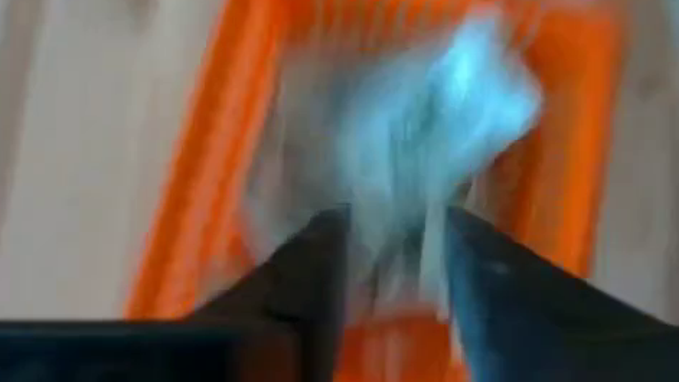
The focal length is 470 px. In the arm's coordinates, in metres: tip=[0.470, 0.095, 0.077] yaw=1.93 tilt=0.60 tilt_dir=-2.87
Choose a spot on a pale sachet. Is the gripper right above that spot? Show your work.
Pale sachet: at (392, 245)
Going straight down, the gripper lands at: (381, 243)
Error right in the picture ~ 0.004 m
Error up in the picture ~ -0.001 m
Picture right, in the arm's axes = (cos(yaw), sin(yaw)) = (cos(1.93), sin(1.93)) = (-0.352, 0.936)
Picture up, in the arm's axes = (-sin(yaw), cos(yaw)) = (-0.936, -0.352)
Move = error right * picture right + error up * picture up = 0.004 * (-0.352, 0.936) + (-0.001) * (-0.936, -0.352) = (0.000, 0.004) m
New position = tip + move = (0.470, 0.095) + (0.000, 0.004) = (0.470, 0.099) m
Length of the move = sqrt(0.000**2 + 0.004**2) = 0.004 m
Lined up (within 0.02 m)? 0.004 < 0.02, so yes
